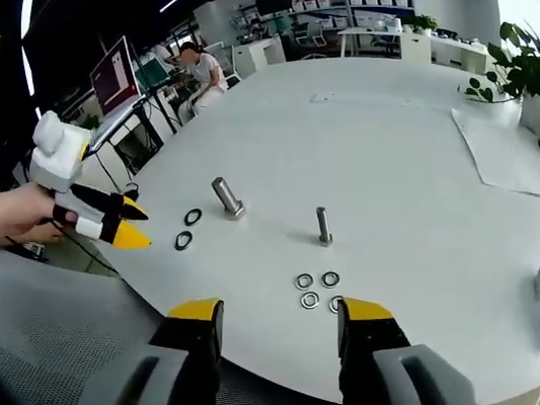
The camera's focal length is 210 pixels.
Q1. Which is the more distant of the seated person near (x=201, y=69) and the spot at pixel (x=112, y=320)? Reply in plain English.
A1. The seated person near (x=201, y=69).

Q2. Which is the more distant of the thinner stud near (x=322, y=226) and the spot at pixel (x=157, y=100)? Reply in plain English.
A2. The spot at pixel (x=157, y=100).

Q3. Which is the more distant of the spot at pixel (x=120, y=126) and the spot at pixel (x=366, y=299)? Reply in plain English.
A3. The spot at pixel (x=120, y=126).

Q4. Which is the more distant of the spot at pixel (x=355, y=208) and the spot at pixel (x=180, y=110)? Reply in plain English.
A4. The spot at pixel (x=180, y=110).

